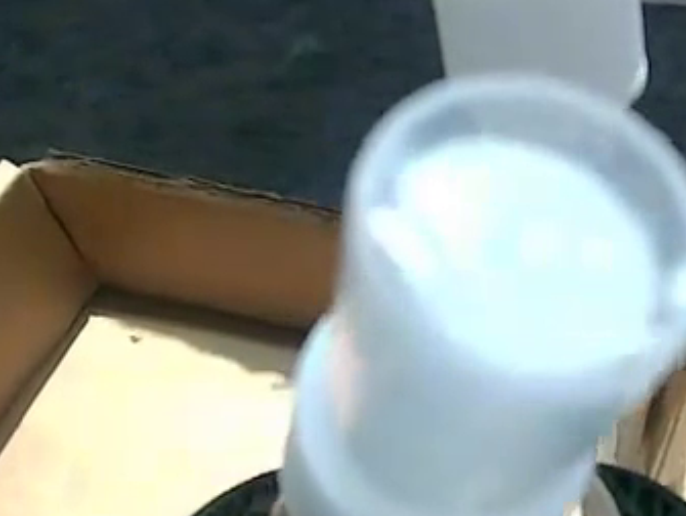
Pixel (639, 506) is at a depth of 10.4 centimeters.
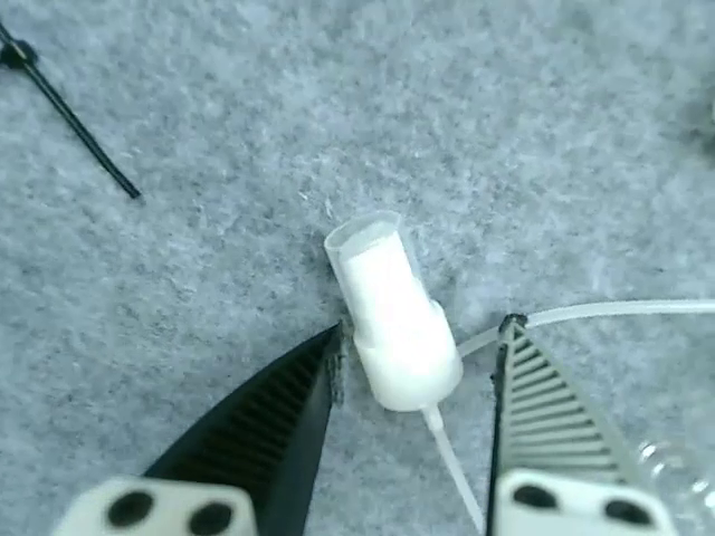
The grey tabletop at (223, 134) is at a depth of 10.7 centimeters.
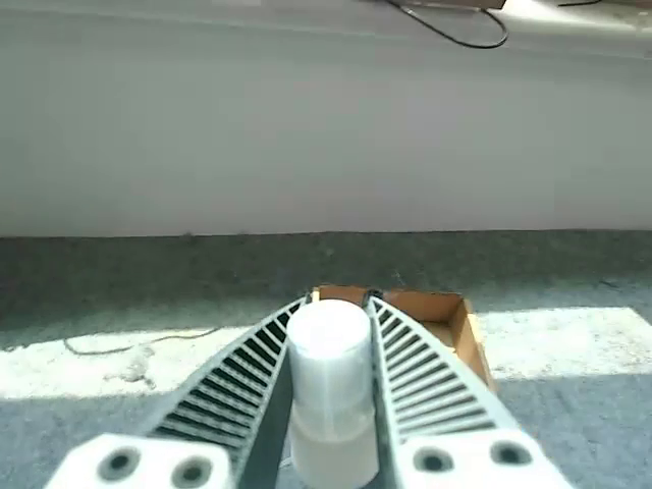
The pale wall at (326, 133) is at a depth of 46.3 centimeters.
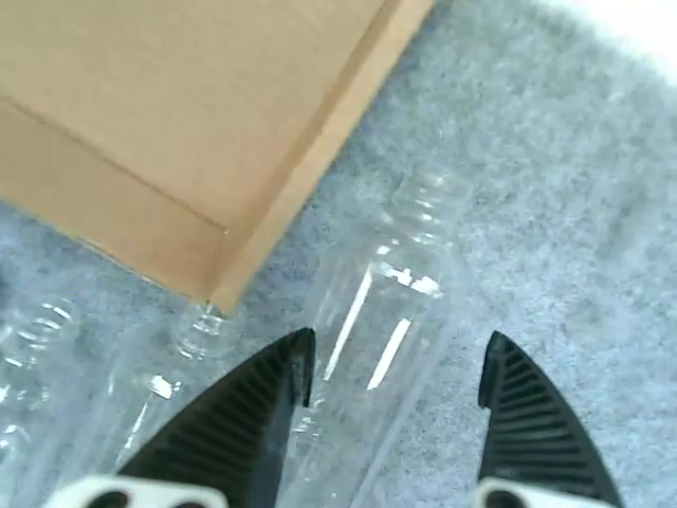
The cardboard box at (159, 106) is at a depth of 13.6 centimeters.
